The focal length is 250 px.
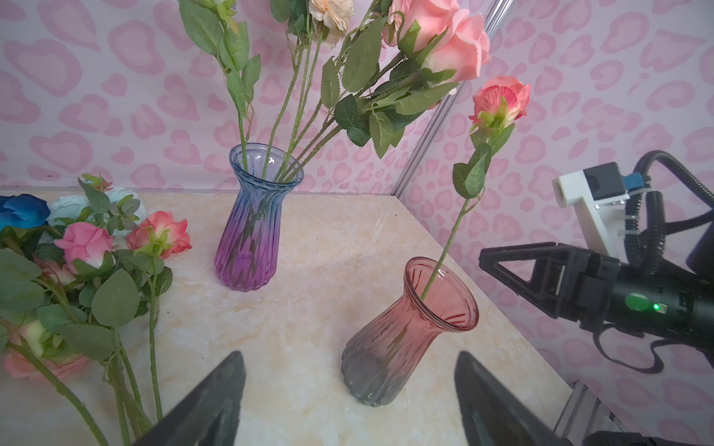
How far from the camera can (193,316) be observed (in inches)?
14.91

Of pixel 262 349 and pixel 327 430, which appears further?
pixel 262 349

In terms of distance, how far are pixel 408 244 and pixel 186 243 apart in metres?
0.570

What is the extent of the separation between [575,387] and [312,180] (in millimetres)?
835

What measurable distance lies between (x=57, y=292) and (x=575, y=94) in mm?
1007

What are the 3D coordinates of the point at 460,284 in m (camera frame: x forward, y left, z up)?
(0.328, -0.149, -0.076)

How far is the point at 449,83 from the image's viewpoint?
0.722 ft

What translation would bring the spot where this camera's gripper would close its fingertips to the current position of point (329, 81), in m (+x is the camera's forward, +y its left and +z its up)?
(0.199, 0.020, 0.206)

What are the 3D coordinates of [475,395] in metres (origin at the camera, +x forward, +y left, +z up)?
(0.079, -0.041, -0.051)

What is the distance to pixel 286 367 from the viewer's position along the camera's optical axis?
37.7 centimetres

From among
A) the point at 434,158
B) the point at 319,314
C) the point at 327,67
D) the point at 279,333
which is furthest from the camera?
the point at 434,158

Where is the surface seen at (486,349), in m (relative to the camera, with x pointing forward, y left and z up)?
(0.568, -0.318, -0.270)

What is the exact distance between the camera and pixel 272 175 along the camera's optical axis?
0.381 metres

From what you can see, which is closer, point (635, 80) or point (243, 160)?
point (243, 160)

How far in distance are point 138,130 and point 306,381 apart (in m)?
0.523

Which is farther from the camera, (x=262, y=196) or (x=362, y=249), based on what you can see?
(x=362, y=249)

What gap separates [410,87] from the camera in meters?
0.251

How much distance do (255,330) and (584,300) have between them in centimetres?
41.1

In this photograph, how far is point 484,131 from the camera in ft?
1.079

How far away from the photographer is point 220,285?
16.95 inches

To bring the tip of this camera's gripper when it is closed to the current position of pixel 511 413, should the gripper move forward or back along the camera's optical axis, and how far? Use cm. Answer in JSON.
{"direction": "back", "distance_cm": 3.0}

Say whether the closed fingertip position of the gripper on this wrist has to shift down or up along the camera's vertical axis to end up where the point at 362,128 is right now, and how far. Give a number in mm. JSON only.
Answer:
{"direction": "up", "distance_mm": 154}

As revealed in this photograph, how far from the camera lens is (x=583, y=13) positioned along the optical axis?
1.914 ft

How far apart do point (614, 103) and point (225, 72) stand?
792 millimetres

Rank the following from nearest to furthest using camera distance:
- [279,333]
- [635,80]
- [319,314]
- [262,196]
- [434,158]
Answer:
1. [262,196]
2. [279,333]
3. [319,314]
4. [635,80]
5. [434,158]

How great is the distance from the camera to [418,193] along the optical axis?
963 millimetres

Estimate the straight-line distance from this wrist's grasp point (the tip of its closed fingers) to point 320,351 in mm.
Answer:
356
